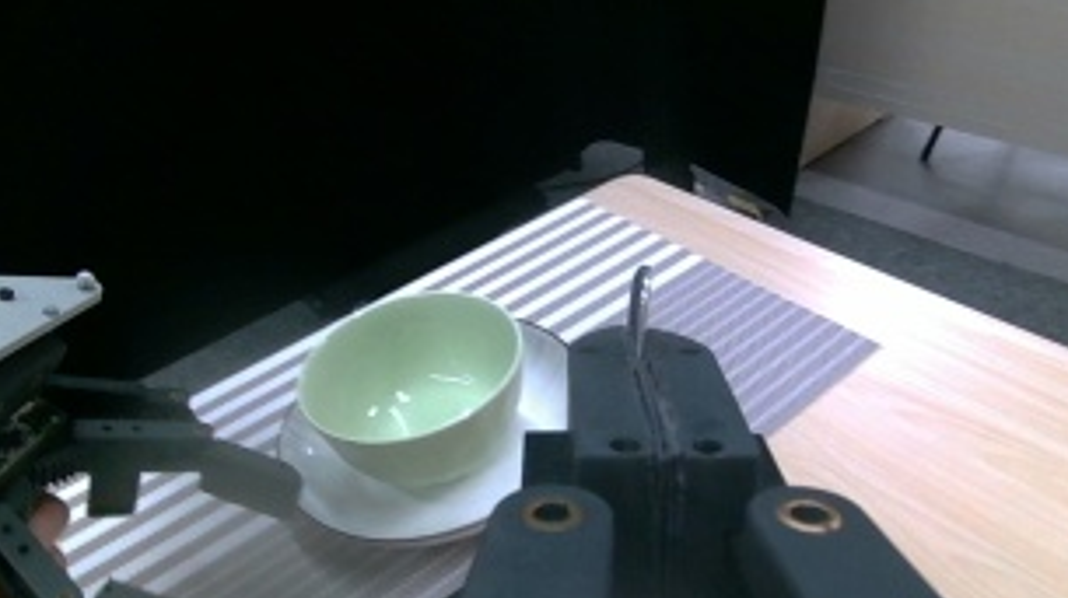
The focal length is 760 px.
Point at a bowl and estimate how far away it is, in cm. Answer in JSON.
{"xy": [411, 372], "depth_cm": 46.4}
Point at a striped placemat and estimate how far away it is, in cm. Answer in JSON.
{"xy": [260, 568], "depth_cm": 40.4}
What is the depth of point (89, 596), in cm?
40.4
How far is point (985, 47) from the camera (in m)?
1.422
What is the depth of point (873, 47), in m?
1.593
